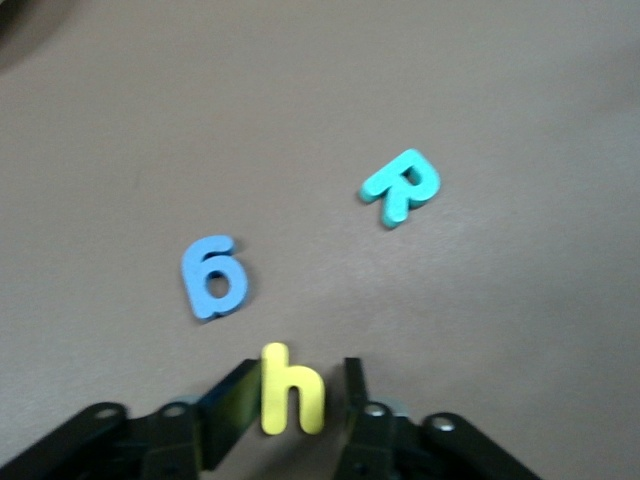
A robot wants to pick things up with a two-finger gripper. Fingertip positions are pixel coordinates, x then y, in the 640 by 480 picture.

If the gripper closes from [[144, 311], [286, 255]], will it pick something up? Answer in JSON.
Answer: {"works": true}

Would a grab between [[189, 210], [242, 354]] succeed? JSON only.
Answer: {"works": true}

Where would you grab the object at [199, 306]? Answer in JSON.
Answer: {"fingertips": [[162, 297], [268, 259]]}

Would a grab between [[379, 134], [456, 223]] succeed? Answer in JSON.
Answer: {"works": true}

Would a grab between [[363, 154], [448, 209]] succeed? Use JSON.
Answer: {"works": true}

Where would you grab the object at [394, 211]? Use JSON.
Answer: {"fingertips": [[367, 154], [435, 226]]}

